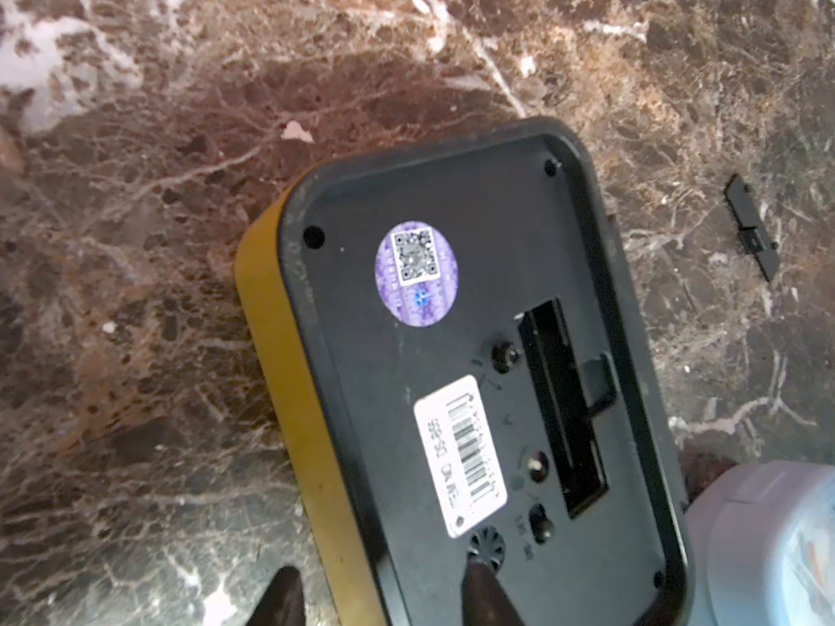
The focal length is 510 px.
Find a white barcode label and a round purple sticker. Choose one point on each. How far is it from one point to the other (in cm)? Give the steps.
White barcode label: pixel (450, 415), depth ≈ 12.2 cm
Round purple sticker: pixel (415, 254), depth ≈ 12.1 cm
Difference across the image ≈ 3.7 cm
Depth difference = 12.2 − 12.1 = 0.1 cm
Straight-line distance = √(difference across the image² + depth difference²) = √(3.7² + 0.1²) = 3.7 cm
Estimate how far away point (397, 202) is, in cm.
12.0
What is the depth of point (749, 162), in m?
0.270
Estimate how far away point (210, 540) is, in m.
0.128
